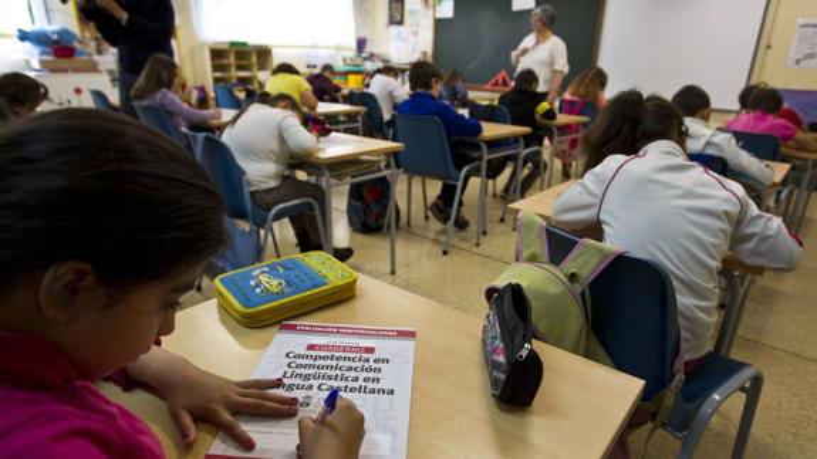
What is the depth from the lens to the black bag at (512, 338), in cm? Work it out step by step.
Opposite edges: (497, 286), (522, 408)
Real size parallel to the image plane ≈ 17.2 cm
Size in the image = √((522 - 497)² + (408 - 286)²) = 125 px
Focal length ≈ 490 px
Depth = focal length · real size / size in the image = 490 · 17.2 / 125 = 67.4 cm
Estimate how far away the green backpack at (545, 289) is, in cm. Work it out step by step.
Opposite edges: (485, 296), (602, 347)
Real size parallel to the image plane ≈ 24.6 cm
Size in the image = √((602 - 485)² + (347 - 296)²) = 128 px
Depth = focal length · real size / size in the image = 490 · 24.6 / 128 = 94.2 cm
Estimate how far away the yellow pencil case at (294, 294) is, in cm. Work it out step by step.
Opposite edges: (221, 306), (352, 269)
Real size parallel to the image plane ≈ 25.2 cm
Size in the image = √((352 - 221)² + (306 - 269)²) = 136 px
Depth = focal length · real size / size in the image = 490 · 25.2 / 136 = 90.8 cm
